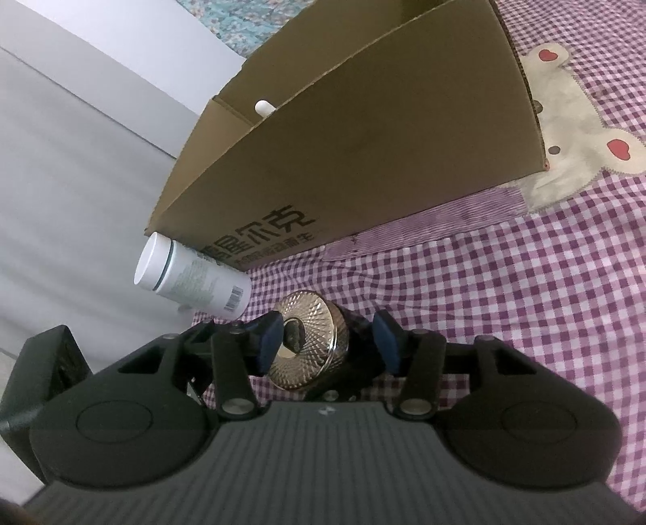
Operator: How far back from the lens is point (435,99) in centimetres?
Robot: I'd say 13.1 centimetres.
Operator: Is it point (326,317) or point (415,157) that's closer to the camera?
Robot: Point (326,317) is closer to the camera.
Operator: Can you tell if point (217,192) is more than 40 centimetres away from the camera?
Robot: No
